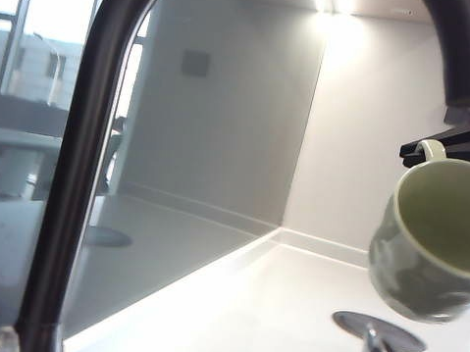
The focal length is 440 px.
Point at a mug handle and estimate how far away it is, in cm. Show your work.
Location: (434, 150)
Opposite edges: (415, 150), (444, 150)
Size in pixels = 444 − 415 = 29 px
Physical size ≈ 2.4 cm
Distance from the camera = focal length × physical size ÷ size in pixels = 440 × 2.4 ÷ 29 = 36.4 cm
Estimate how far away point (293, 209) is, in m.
1.300
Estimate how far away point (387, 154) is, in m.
1.214
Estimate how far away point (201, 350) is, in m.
0.574
